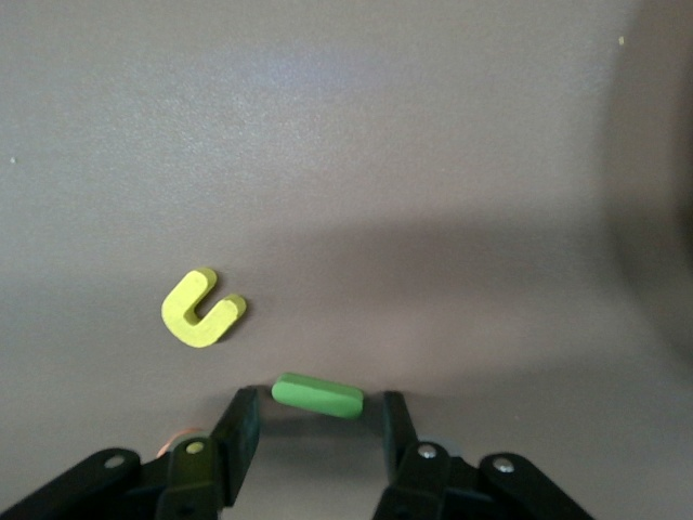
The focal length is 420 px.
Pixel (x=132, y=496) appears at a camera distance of 10 cm.
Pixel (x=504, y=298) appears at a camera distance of 14 cm.
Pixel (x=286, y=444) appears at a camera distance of 16 cm.
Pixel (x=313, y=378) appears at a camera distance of 15 cm.
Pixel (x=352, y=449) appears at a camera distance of 16 cm.
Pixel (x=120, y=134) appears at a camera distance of 14 cm.
